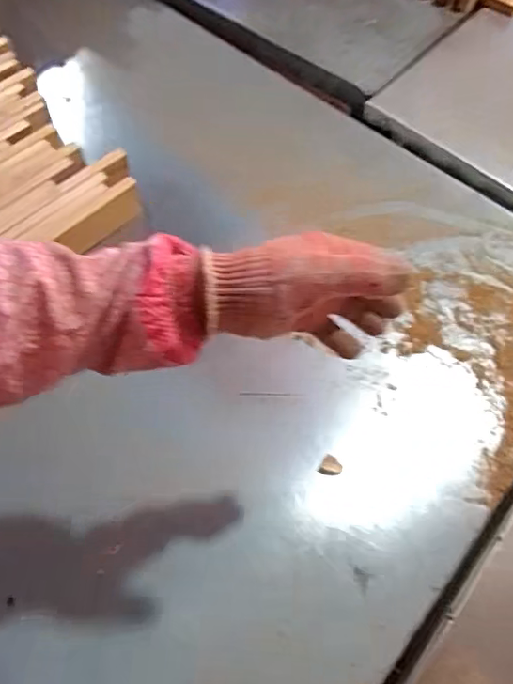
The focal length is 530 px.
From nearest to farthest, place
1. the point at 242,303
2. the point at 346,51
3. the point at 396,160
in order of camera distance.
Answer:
1. the point at 242,303
2. the point at 396,160
3. the point at 346,51

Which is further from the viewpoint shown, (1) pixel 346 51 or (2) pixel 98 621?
(1) pixel 346 51

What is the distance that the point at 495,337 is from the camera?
2.323 ft

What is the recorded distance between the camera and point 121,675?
1.699ft

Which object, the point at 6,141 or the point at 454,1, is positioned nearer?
the point at 6,141

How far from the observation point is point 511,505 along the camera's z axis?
0.586 meters

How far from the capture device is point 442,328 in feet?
2.344

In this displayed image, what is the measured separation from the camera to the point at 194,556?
566 millimetres

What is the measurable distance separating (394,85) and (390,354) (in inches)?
20.35

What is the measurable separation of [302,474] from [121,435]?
211 mm

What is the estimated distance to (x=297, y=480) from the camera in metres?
0.606

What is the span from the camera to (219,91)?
960 millimetres

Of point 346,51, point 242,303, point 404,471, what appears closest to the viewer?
point 242,303

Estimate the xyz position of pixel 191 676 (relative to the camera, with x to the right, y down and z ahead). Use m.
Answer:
(-0.064, 0.327, 0.515)

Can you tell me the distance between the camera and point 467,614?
534 mm

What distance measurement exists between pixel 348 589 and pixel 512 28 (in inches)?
40.32

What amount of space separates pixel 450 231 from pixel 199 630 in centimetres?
63.5

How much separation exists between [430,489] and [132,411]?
35.7 cm

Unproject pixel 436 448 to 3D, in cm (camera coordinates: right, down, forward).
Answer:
(21.6, 12.8, 63.3)

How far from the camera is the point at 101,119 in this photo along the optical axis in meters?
0.899

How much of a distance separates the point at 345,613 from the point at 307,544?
0.247 feet

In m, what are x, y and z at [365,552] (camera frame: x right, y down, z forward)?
(0.118, 0.228, 0.569)
